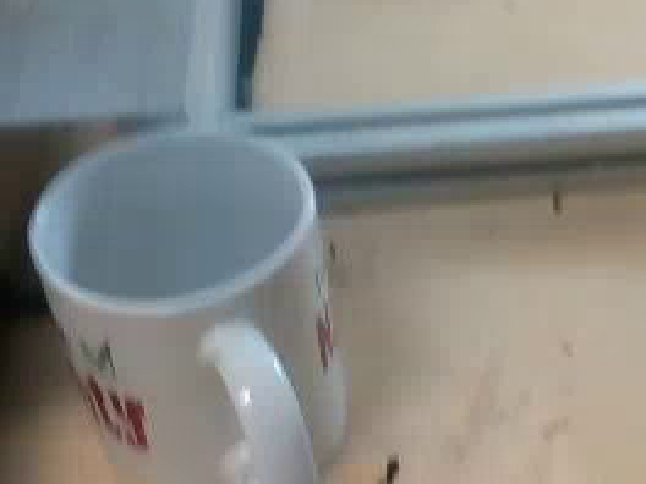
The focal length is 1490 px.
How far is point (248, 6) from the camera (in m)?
0.676
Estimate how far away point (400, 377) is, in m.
0.505
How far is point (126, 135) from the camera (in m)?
0.498
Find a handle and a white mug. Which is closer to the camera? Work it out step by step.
Handle: pixel (270, 470), depth: about 39.8 cm
White mug: pixel (177, 240), depth: about 47.0 cm
Compare the depths: 39.8 < 47.0
Closer: handle
